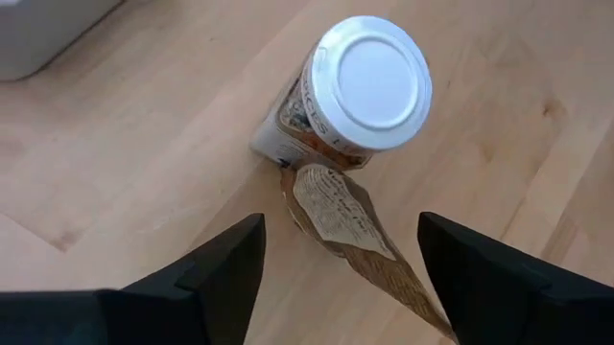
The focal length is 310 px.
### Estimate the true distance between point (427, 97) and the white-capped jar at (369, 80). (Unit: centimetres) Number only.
2.3

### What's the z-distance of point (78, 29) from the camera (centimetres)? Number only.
15.8

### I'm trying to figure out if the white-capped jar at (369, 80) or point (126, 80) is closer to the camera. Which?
white-capped jar at (369, 80)

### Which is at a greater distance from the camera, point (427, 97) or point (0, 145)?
point (0, 145)

